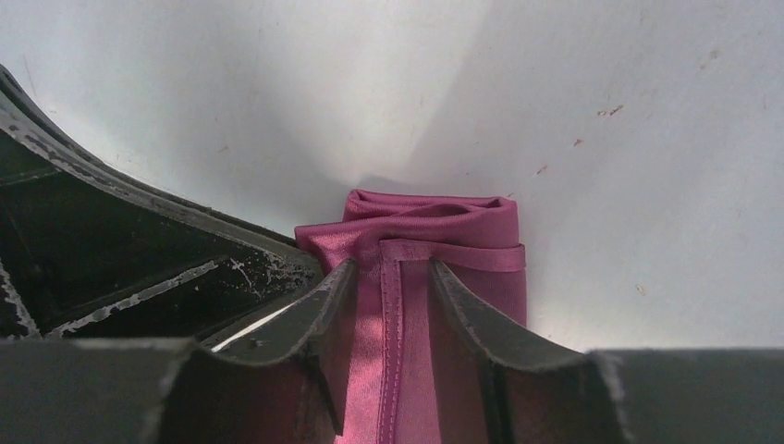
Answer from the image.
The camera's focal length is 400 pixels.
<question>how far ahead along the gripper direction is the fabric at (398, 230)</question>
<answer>1.0 centimetres</answer>
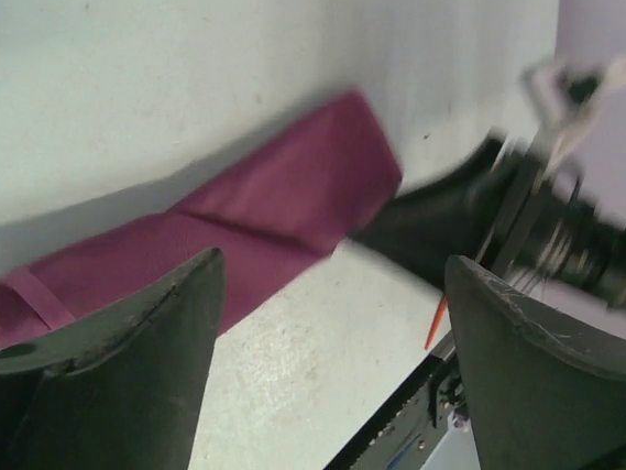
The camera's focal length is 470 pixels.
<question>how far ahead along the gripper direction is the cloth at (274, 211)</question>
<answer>10.3 centimetres</answer>
